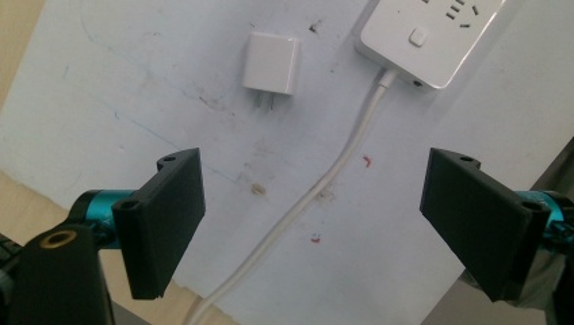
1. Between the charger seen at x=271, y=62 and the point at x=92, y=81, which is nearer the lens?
I'd say the charger seen at x=271, y=62.
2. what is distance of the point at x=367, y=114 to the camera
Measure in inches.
Its depth is about 10.9 inches.
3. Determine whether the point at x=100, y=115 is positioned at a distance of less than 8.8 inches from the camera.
no
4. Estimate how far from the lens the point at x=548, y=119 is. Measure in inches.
Its depth is about 10.6 inches.
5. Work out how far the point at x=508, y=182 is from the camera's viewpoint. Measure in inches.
It's about 11.0 inches away.
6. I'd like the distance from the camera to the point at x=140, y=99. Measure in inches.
11.7 inches.
